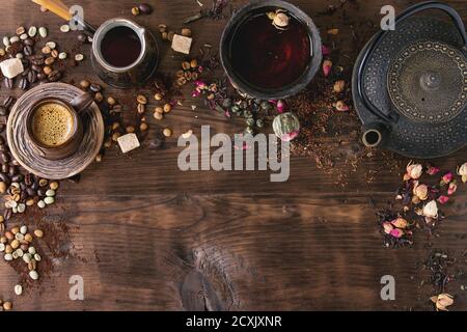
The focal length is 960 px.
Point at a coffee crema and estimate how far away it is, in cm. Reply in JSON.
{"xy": [52, 125], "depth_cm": 107.9}
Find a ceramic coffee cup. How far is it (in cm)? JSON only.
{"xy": [57, 126], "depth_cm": 107.9}
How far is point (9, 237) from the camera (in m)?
1.114
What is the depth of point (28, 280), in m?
1.116
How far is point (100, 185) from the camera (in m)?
1.112
